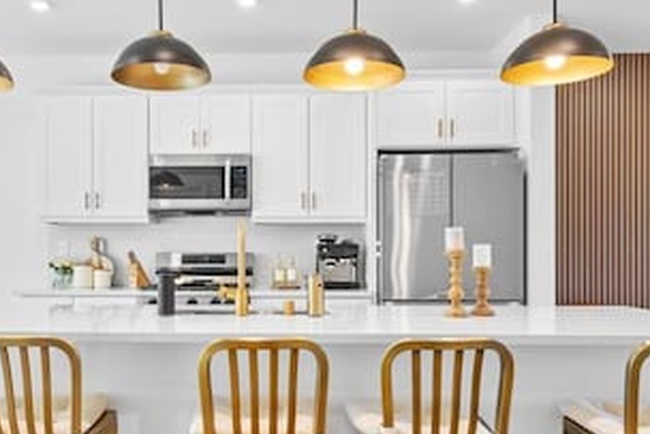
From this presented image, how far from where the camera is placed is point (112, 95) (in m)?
4.73

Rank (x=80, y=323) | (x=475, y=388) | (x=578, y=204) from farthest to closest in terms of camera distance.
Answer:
(x=578, y=204)
(x=80, y=323)
(x=475, y=388)

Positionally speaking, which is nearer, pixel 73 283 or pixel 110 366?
pixel 110 366

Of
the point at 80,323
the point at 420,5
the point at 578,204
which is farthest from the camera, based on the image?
the point at 578,204

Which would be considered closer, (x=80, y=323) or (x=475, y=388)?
(x=475, y=388)

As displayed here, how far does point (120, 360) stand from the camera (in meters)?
2.33

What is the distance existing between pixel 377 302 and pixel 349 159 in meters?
1.02

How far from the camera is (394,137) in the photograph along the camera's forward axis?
475 cm

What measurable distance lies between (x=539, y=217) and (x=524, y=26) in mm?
1235

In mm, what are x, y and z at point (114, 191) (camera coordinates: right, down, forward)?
(-1492, -174, 4677)

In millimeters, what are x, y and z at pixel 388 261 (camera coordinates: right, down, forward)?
(406, 311, 4534)

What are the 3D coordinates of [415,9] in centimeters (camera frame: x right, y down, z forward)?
(53, -124, 432)

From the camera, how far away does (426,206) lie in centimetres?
458

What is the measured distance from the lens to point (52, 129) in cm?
467

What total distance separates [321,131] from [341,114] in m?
0.18

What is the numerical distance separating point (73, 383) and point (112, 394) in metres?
0.55

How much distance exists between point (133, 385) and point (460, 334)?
3.77 feet

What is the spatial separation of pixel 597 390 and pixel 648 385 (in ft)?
0.53

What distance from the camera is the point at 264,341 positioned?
1.75 metres

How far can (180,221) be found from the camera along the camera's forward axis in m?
4.97

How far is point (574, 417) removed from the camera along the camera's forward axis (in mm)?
2184

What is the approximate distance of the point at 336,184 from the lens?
4.77 meters

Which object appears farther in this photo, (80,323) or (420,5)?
(420,5)
